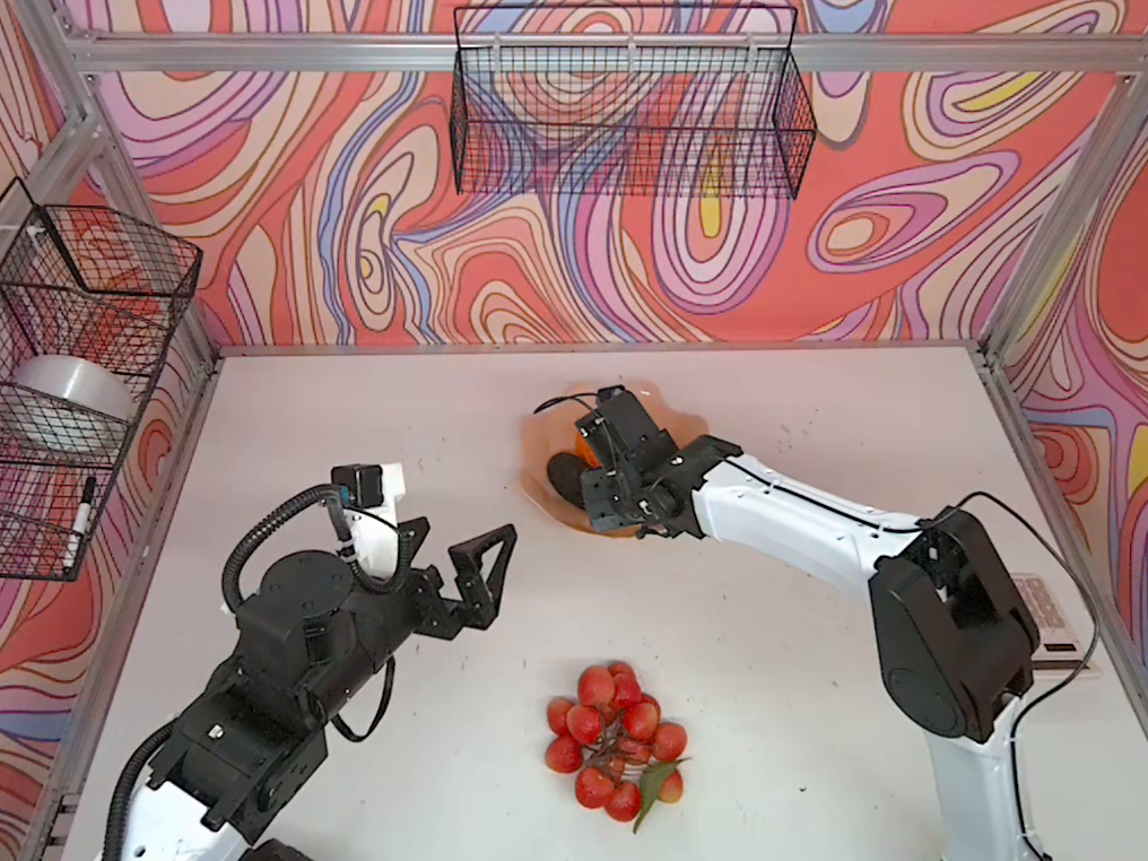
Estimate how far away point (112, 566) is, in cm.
102.5
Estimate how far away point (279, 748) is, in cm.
51.3
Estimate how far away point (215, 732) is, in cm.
51.8
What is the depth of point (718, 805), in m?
0.83
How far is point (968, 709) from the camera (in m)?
0.52
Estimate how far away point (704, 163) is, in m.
1.06
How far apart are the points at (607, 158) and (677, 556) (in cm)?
51.0
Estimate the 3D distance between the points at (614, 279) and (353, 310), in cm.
39.0
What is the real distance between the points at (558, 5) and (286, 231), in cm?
47.0
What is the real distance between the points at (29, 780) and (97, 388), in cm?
43.4
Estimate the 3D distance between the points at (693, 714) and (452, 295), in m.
0.67
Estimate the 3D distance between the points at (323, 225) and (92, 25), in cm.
33.2
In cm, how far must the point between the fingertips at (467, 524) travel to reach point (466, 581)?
10.2
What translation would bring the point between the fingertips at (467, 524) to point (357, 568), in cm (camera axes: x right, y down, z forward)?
-6.7, 1.9, -10.9
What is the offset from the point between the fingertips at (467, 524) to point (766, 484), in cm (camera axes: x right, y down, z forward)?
24.2, -4.0, -7.0
